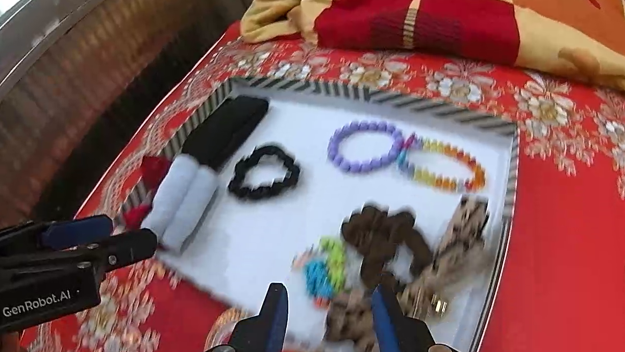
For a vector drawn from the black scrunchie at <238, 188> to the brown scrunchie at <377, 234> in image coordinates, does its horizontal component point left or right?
right
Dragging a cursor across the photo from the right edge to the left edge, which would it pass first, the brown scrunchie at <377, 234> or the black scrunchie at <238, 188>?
the brown scrunchie
